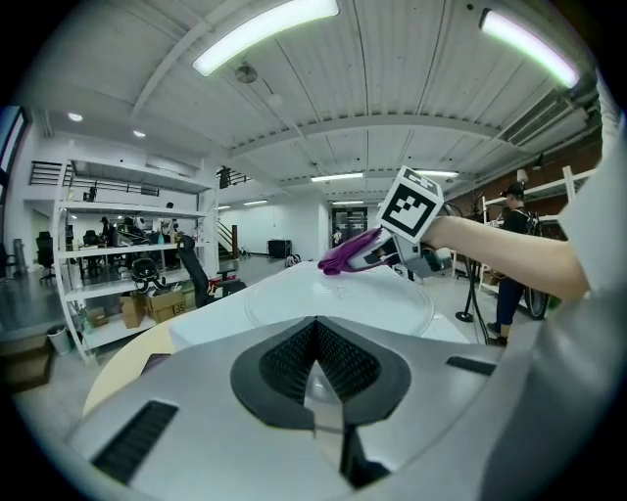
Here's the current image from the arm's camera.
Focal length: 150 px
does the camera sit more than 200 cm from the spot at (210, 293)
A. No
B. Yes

A. No

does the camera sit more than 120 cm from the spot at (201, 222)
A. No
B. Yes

B. Yes

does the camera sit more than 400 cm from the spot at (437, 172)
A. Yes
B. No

B. No

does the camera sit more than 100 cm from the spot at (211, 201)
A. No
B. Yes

B. Yes

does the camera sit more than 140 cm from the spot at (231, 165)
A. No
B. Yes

B. Yes

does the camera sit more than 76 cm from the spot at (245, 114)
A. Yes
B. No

A. Yes

